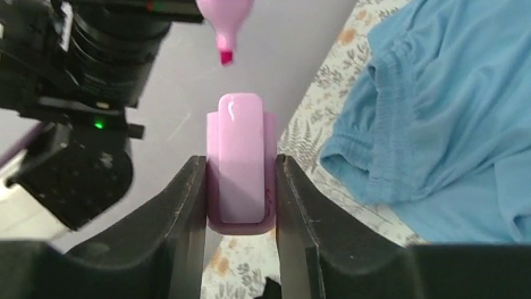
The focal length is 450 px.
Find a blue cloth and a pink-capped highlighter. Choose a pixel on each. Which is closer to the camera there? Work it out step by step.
Blue cloth: at (472, 126), depth ~ 41.2 cm
Pink-capped highlighter: at (241, 130), depth ~ 14.3 cm
Compare the depths: 14.3 < 41.2
Answer: pink-capped highlighter
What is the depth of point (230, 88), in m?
0.718
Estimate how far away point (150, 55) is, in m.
0.271
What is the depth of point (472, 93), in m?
0.418
